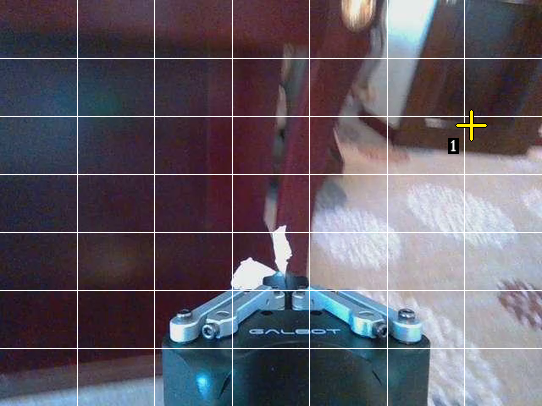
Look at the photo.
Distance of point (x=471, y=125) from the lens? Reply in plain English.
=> I'd say 1.75 m.
